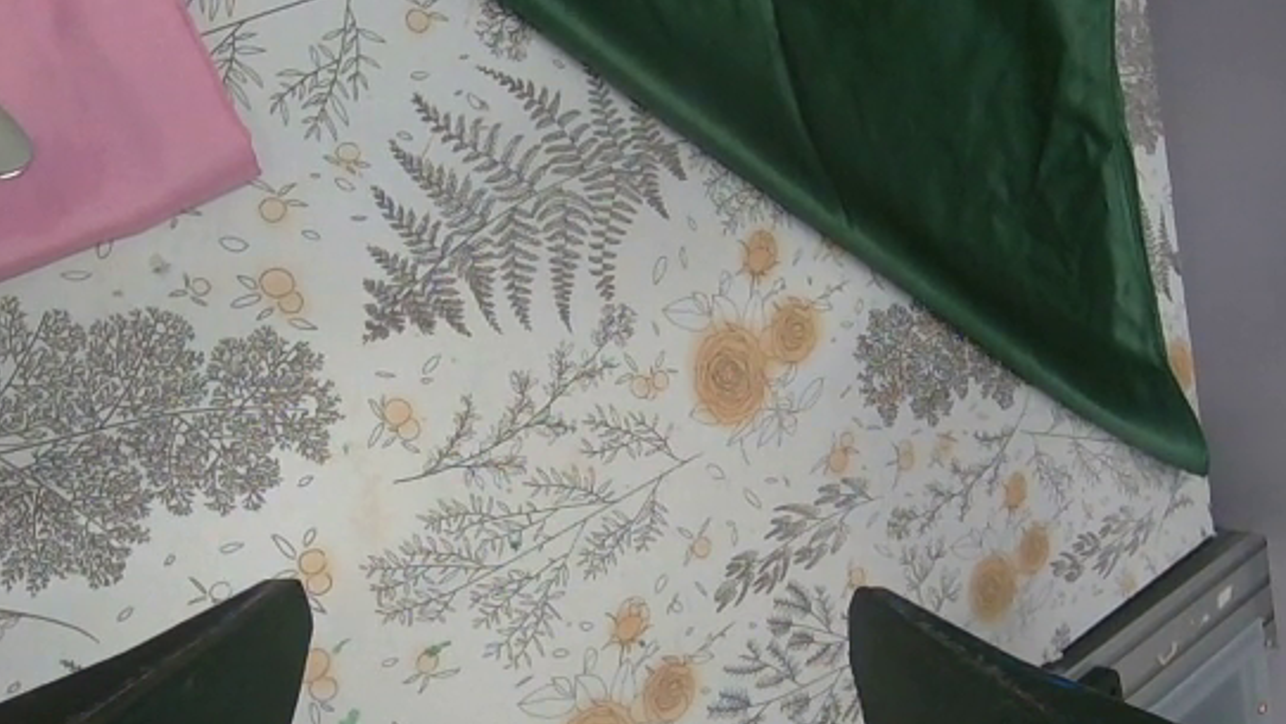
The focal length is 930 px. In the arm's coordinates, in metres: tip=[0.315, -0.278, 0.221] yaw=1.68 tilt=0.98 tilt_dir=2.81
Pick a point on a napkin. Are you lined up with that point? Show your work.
Napkin: at (62, 10)
Going straight down, the gripper lands at: (271, 529)
Error right in the picture ≈ -0.063 m
Error up in the picture ≈ 0.155 m
Picture right, in the arm's axes = (cos(yaw), sin(yaw)) = (cos(1.68), sin(1.68)) = (-0.109, 0.994)
Picture up, in the arm's axes = (-sin(yaw), cos(yaw)) = (-0.994, -0.109)
Move = error right × picture right + error up × picture up = -0.063 × (-0.109, 0.994) + 0.155 × (-0.994, -0.109) = (-0.147, -0.080) m
Goal = tip + move = (0.315, -0.278) + (-0.147, -0.080) = (0.168, -0.358) m
Distance to move = √((-0.147)² + (-0.080)²) = 0.167 m
Lined up (within 0.02 m)? 0.167 ≥ 0.02, so no
